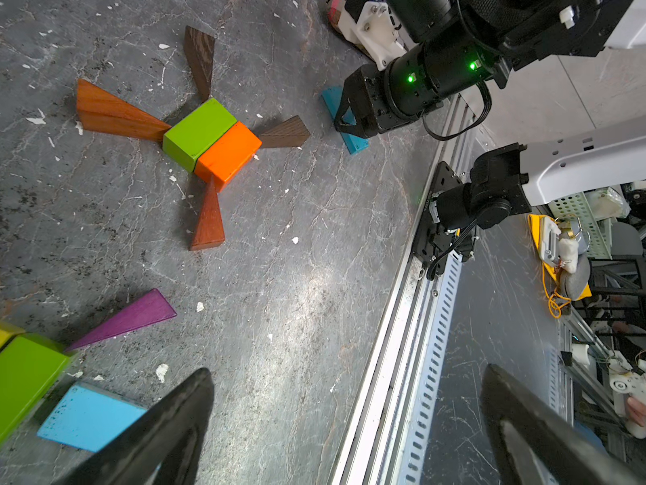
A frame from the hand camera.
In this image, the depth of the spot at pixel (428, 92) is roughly 25.4 centimetres.
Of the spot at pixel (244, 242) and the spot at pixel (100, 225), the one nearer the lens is the spot at pixel (100, 225).
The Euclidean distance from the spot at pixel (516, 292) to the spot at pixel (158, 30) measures 69.8 centimetres.
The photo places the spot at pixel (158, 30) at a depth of 27.9 centimetres.
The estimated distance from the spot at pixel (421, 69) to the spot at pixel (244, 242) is 23.4 centimetres.
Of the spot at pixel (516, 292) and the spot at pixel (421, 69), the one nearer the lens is the spot at pixel (421, 69).
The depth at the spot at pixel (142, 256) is 24.0 centimetres.
